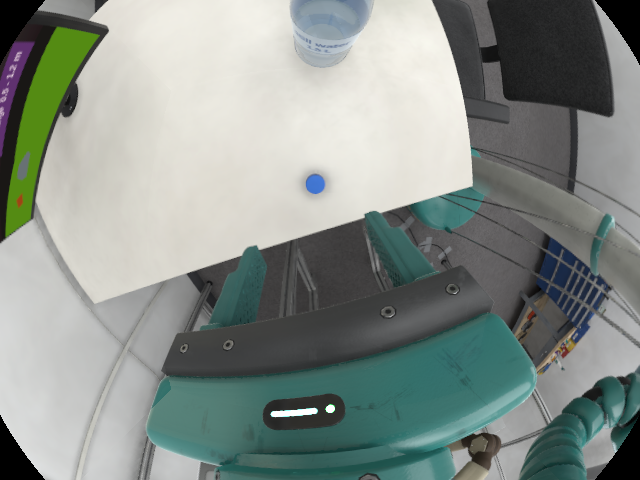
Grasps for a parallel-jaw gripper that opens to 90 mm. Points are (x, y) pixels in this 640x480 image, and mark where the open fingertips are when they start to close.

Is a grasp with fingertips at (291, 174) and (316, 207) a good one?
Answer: No

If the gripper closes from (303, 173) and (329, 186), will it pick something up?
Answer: Yes

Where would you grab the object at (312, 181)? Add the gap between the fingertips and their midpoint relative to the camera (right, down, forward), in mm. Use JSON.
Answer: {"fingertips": [[300, 185], [330, 180]], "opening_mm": 55, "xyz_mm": [-9, -105, 392]}

